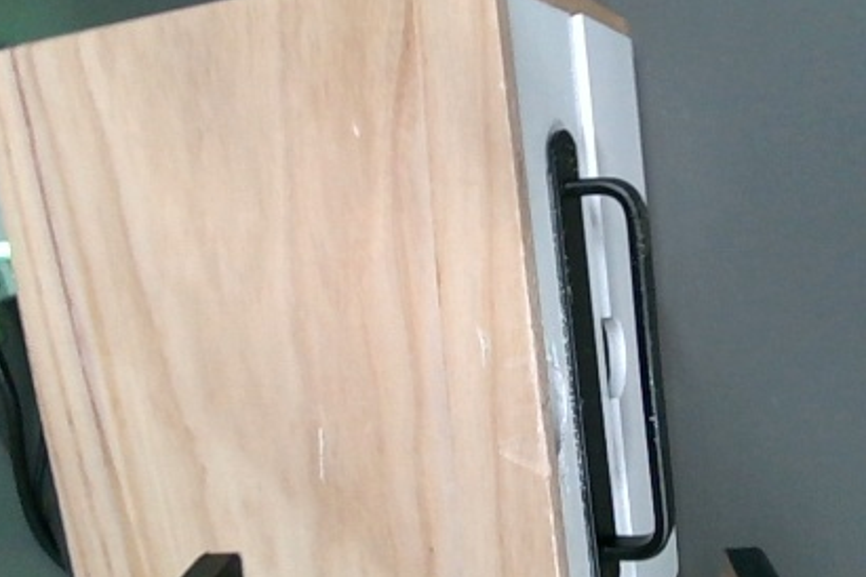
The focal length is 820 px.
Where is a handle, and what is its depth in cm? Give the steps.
Pixel: (612, 548)
Edges: (597, 178), (635, 562)
Size in the image = sqrt((635 - 597)**2 + (562 - 178)**2) = 386 px
Physical size ~ 16.5 cm
Distance from the camera = focal length * physical size / size in the image = 820 * 16.5 / 386 = 35.1 cm
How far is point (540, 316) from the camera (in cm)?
30.5
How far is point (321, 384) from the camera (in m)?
0.331
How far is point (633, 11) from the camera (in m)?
0.472
